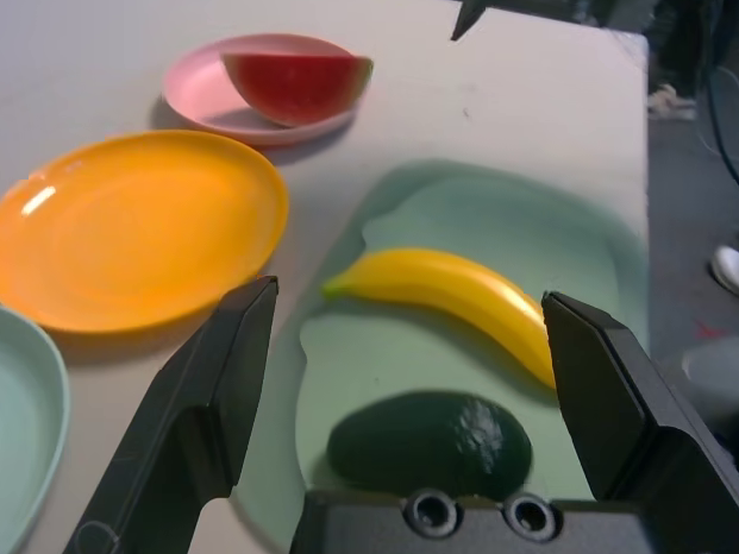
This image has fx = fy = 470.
<question>Depth reading at the surface at column 663, row 36? No need to be exact.</question>
<answer>Its depth is about 177 centimeters.</answer>
<question>Depth reading at the surface at column 493, row 461? No need to be exact.</question>
<answer>Its depth is about 18 centimeters.</answer>
<question>Depth reading at the surface at column 210, row 440? No need to be exact.</question>
<answer>Its depth is about 8 centimeters.</answer>
